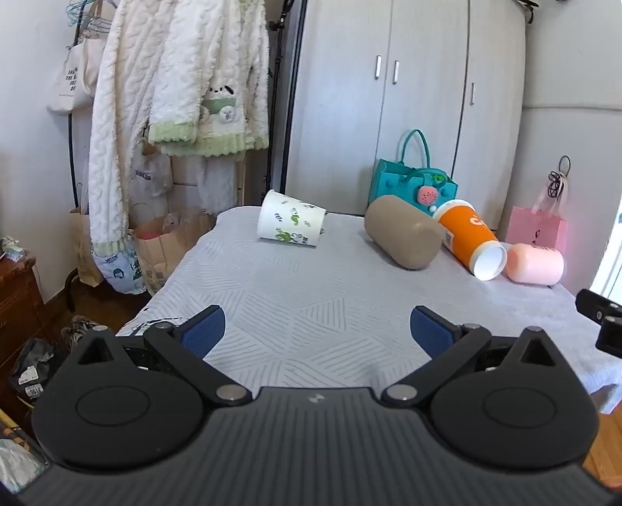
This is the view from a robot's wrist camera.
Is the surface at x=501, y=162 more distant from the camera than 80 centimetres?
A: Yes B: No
A
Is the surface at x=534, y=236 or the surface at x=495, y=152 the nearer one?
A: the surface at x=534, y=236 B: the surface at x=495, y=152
A
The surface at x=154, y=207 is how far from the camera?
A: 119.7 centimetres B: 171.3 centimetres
A
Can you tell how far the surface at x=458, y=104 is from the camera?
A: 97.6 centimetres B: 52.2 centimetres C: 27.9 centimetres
A
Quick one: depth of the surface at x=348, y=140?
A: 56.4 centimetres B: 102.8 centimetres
B
